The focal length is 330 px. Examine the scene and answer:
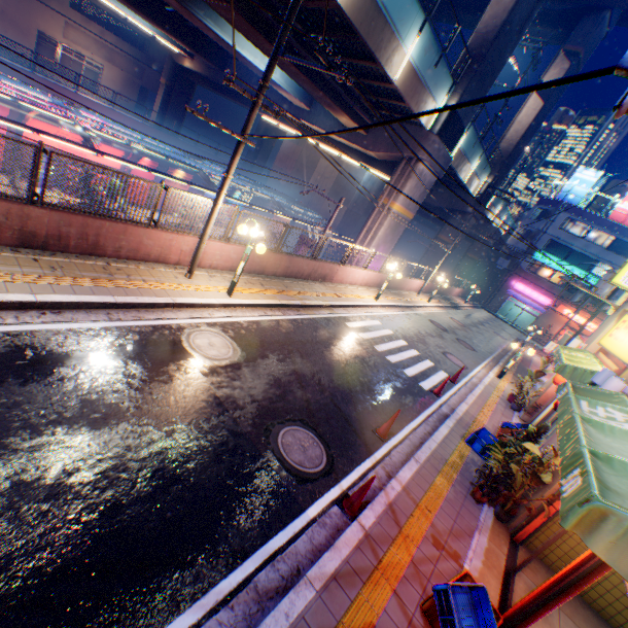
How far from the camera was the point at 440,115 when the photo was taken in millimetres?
18880

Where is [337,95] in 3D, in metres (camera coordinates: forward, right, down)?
(17.59, 1.22, -11.71)

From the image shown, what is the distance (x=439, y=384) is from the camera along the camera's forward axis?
13.0m

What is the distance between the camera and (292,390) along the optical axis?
7.87 meters

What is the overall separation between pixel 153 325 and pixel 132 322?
44 cm

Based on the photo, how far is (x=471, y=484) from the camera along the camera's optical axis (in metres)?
7.81

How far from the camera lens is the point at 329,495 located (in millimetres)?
5775

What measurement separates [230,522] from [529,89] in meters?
5.58

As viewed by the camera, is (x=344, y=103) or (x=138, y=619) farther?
(x=344, y=103)

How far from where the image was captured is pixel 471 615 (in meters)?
3.95

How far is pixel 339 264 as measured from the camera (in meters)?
16.6

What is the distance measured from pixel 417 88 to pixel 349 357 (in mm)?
14354

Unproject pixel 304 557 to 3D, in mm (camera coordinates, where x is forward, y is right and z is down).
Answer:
(4621, -141, 3401)

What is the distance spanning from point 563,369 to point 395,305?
11.9 m

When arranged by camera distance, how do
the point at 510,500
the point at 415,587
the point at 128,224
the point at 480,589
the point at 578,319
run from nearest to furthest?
the point at 480,589 < the point at 415,587 < the point at 510,500 < the point at 128,224 < the point at 578,319

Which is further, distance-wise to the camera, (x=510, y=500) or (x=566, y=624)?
(x=510, y=500)

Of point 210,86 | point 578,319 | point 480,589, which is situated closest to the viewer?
point 480,589

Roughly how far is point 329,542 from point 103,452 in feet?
11.6

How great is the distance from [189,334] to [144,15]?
90.9 feet

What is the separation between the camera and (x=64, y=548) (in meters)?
3.46

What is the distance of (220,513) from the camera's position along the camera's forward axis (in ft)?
15.0

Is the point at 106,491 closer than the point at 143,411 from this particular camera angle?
Yes

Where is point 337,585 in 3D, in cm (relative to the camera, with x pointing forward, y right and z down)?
(432, 30, 354)
